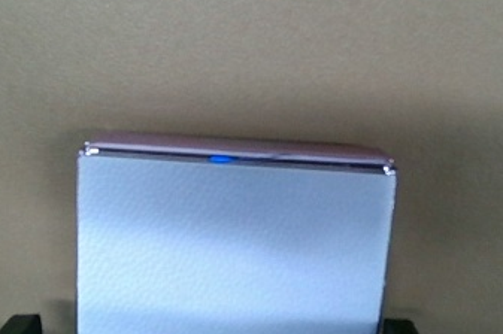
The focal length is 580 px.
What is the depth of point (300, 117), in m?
0.144
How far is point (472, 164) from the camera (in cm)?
14.5
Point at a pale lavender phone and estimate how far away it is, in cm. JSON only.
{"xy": [235, 316], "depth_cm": 13.5}
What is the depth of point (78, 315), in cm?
13.6
